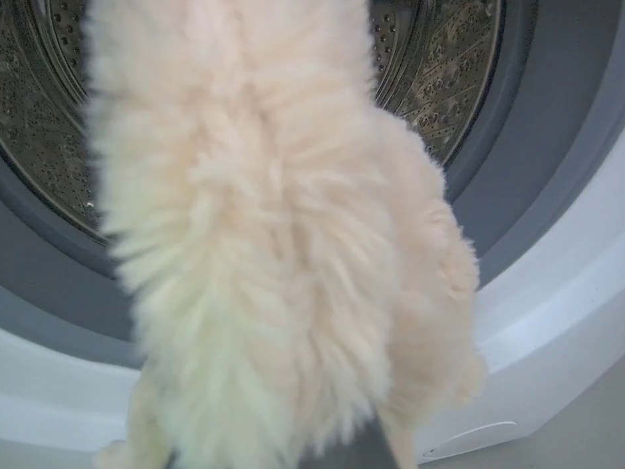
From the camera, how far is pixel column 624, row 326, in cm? 24.5 cm.
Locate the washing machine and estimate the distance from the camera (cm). column 584, row 275, 22.5 cm
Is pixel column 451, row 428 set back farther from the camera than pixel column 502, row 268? Yep.
